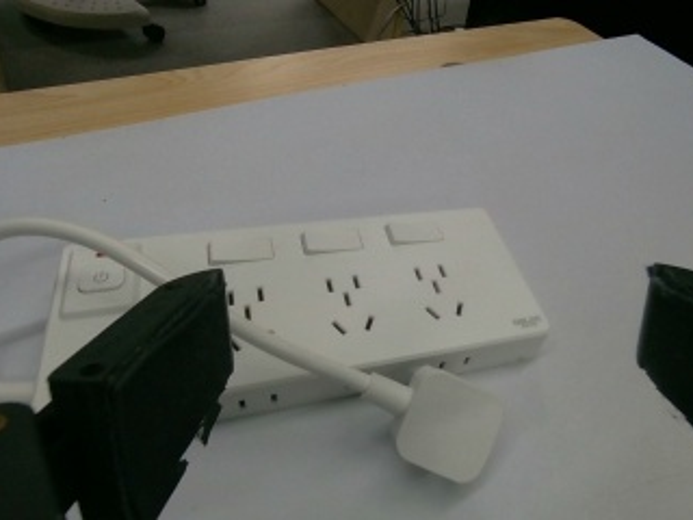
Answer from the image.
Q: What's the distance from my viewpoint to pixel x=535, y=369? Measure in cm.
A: Its depth is about 22.8 centimetres.
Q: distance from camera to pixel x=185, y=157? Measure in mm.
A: About 307 millimetres from the camera.
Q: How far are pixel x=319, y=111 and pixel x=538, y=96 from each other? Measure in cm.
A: Looks like 20.0 centimetres.
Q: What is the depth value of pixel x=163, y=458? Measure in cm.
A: I'd estimate 7.2 centimetres.
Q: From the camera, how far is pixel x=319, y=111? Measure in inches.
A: 13.9 inches, roughly.
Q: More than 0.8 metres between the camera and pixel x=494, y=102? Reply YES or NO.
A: NO
